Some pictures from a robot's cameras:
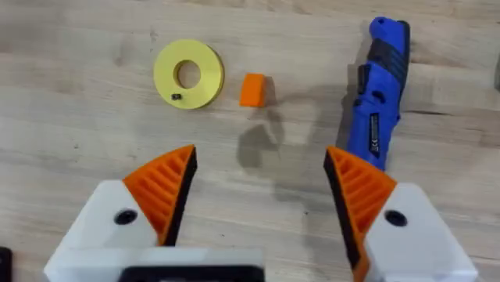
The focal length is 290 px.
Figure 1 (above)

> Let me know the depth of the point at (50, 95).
about 406 mm
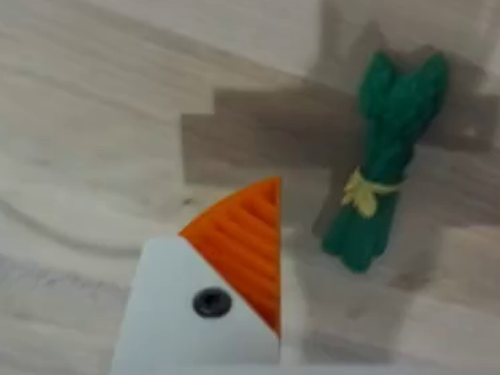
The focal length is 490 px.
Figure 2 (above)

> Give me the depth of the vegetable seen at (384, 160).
about 209 mm
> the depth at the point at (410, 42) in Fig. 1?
about 353 mm
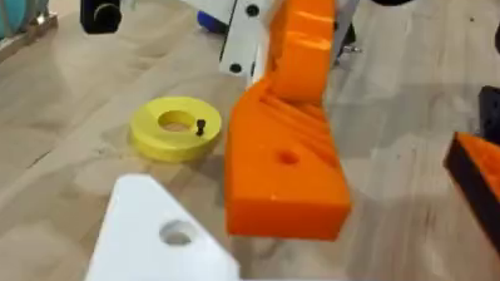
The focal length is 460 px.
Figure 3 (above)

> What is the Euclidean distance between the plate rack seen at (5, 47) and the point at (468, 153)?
about 534 mm
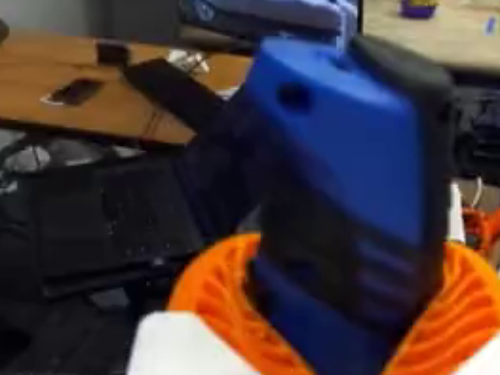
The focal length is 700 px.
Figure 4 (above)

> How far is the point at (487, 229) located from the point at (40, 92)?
about 1160 mm
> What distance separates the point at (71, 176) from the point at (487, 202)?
about 768 mm
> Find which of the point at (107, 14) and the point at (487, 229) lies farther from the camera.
the point at (107, 14)
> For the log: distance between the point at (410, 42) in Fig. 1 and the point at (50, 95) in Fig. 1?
about 490 mm
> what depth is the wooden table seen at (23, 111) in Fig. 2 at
about 223 mm
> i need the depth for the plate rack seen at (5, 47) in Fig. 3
about 544 mm
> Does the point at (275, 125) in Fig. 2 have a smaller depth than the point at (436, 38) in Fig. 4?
yes
